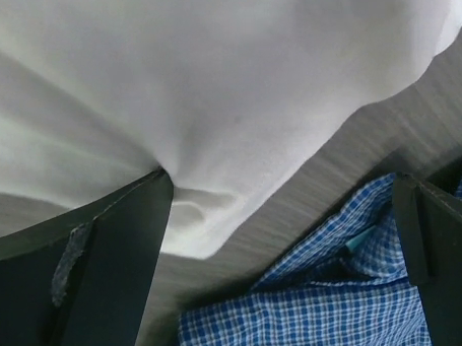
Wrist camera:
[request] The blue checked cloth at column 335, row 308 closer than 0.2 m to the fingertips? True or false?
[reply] True.
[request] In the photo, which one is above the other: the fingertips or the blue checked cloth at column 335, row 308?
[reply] The fingertips.
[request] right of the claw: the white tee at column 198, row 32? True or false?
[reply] False.
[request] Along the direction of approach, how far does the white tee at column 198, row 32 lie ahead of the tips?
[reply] Roughly 0.016 m.
